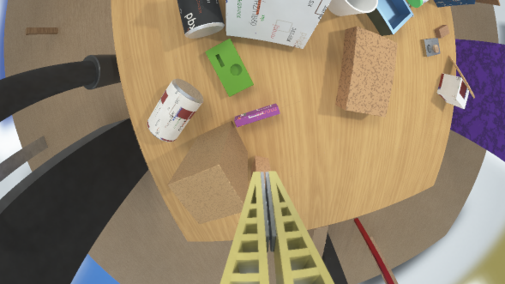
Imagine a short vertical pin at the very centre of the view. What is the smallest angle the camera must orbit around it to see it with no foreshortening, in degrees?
67 deg

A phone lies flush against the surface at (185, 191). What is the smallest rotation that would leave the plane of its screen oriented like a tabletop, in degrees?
0 deg

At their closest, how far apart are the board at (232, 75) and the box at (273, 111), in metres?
0.045 metres

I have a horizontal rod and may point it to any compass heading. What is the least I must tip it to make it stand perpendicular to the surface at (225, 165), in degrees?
0 deg

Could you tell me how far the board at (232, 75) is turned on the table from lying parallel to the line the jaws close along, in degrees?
65 deg

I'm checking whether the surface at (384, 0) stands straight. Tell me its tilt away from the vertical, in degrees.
89 deg

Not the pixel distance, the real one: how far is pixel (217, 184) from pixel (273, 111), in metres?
0.187 metres

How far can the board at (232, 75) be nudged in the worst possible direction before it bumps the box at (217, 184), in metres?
0.053 metres

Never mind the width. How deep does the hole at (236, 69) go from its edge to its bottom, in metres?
0.008 metres

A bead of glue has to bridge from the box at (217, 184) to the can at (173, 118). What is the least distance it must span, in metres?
0.035 metres

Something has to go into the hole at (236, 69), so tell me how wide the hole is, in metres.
0.023 metres

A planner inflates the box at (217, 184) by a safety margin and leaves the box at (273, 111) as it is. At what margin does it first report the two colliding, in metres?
0.009 metres

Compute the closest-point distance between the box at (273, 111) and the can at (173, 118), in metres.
0.070 metres

